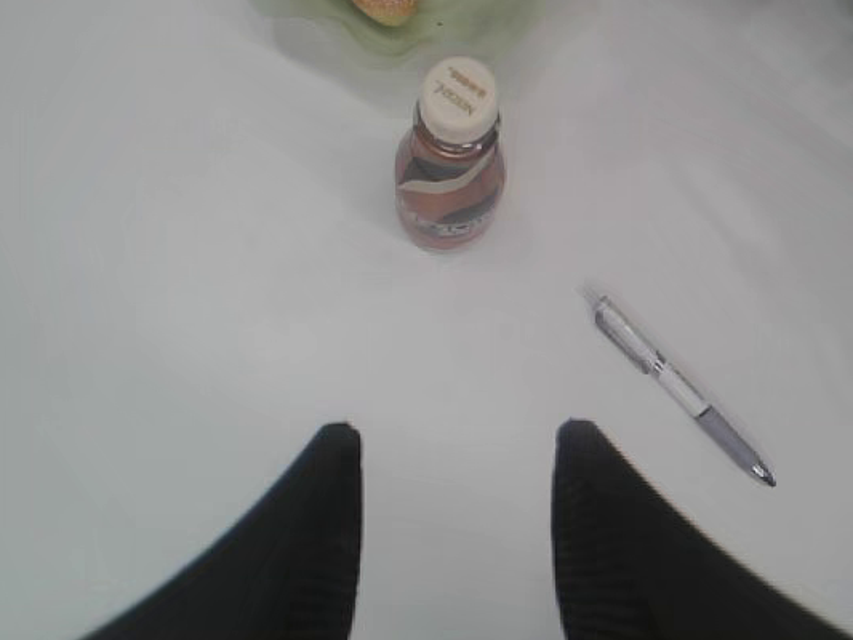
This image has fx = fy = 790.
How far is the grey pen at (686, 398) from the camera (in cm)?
43.2
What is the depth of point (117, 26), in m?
0.485
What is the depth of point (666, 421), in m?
0.448
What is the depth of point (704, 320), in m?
0.461
